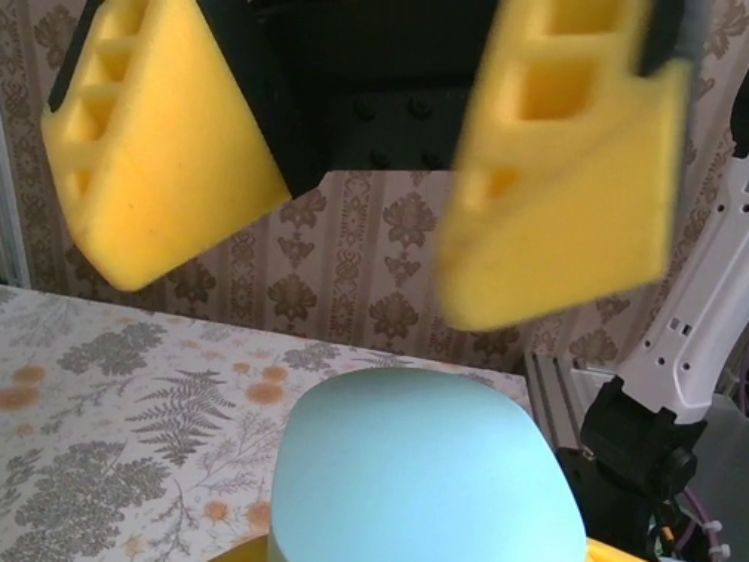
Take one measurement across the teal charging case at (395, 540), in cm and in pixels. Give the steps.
Physical span ≈ 3.7 cm
Opposite edges: (269, 540), (585, 540)
Span in the image = 585 - 269 = 316 px
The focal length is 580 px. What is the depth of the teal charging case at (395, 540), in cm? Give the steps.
Distance from the camera = focal length × physical span / span in the image = 580 × 3.7 / 316 = 6.8 cm
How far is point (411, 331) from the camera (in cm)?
80.7
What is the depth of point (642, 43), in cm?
7.2
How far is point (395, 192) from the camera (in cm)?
71.2
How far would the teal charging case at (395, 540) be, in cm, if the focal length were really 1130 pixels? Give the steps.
Distance from the camera = focal length × physical span / span in the image = 1130 × 3.7 / 316 = 13.2 cm
